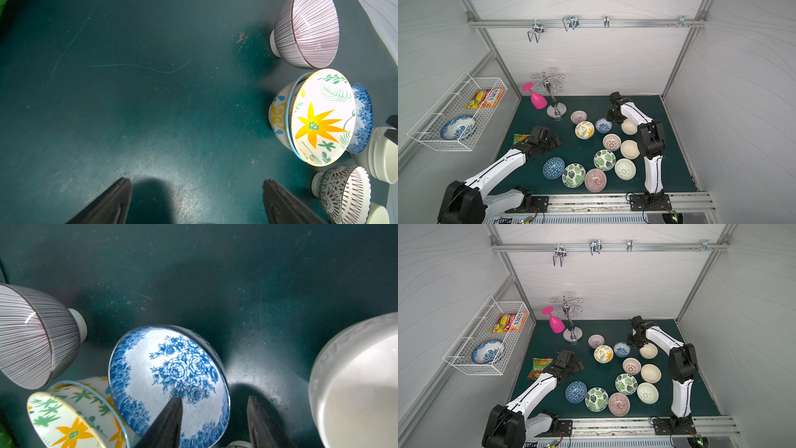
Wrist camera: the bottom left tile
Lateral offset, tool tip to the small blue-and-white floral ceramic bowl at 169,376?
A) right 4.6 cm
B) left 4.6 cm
B
